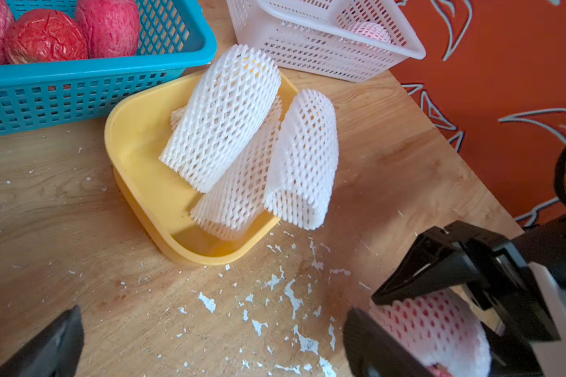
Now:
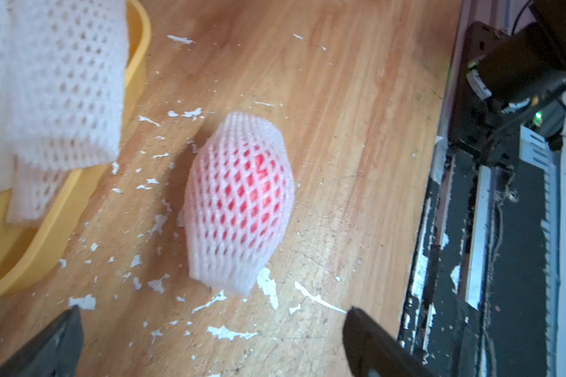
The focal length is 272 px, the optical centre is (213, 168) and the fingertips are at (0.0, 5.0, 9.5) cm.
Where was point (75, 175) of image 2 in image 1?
[275, 220]
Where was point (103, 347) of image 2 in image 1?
[208, 346]
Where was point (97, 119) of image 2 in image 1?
[318, 195]
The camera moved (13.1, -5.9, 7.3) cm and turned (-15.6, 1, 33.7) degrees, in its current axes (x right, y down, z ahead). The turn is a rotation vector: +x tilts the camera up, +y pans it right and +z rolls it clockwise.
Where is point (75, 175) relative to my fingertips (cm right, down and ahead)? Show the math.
Same point in image 1: (275, 220)
Lens distortion: small
Without the rotation = (275, 220) rotated by (15.6, -1, -33.7) degrees = (268, 108)
Parallax in x = 268 - 75 = 193 px
Pixels from centre = 268 - 213 = 55 px
Depth = (focal length * move right - pixels from centre * move ahead) / parallax = (272 * 13.1 - 55 * 7.3) / 193 = (3563.2 - 401.5) / 193 = 3161.7 / 193 = 16.4 cm
Right of the camera = (x - centre x) * depth / focal length = (75 - 213) * 16.4 / 272 = -8.3 cm
Down from the camera = (y - centre y) * depth / focal length = (175 - 168) * 16.4 / 272 = 0.4 cm
From the fingertips = (right, down, depth) - fingertips = (-8.3, 0.4, 16.4) - (0.0, 5.0, 9.5) = (-8.3, -4.6, 6.9) cm
Between the fingers? no
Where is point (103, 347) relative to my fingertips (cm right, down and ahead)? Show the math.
Same point in image 1: (208, 346)
Lens distortion: small
Without the rotation = (208, 346) rotated by (15.6, -1, -33.7) degrees = (272, 236)
Parallax in x = 272 - 103 = 169 px
Pixels from centre = 272 - 213 = 59 px
Depth = (focal length * move right - pixels from centre * move ahead) / parallax = (272 * 13.1 - 59 * 7.3) / 169 = (3563.2 - 430.7) / 169 = 3132.5 / 169 = 18.5 cm
Right of the camera: about -7.6 cm
Down from the camera: about 11.4 cm
From the fingertips = (right, down, depth) - fingertips = (-7.6, 11.4, 18.5) - (0.0, 5.0, 9.5) = (-7.6, 6.4, 9.0) cm
Between the fingers? no
